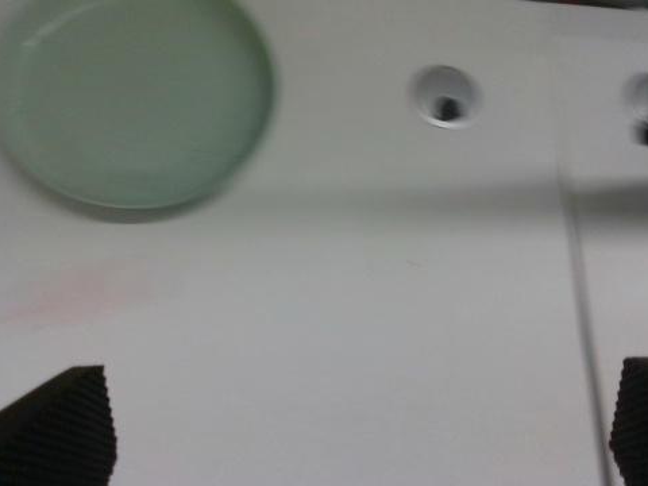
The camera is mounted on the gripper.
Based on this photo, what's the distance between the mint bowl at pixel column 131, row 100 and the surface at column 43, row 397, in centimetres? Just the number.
36.2

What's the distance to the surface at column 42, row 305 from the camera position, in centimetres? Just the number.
37.9

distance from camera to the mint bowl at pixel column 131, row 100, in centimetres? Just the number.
43.0

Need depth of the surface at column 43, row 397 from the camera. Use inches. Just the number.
4.0

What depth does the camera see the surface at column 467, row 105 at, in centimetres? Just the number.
48.7

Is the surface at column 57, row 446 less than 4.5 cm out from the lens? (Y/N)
N.

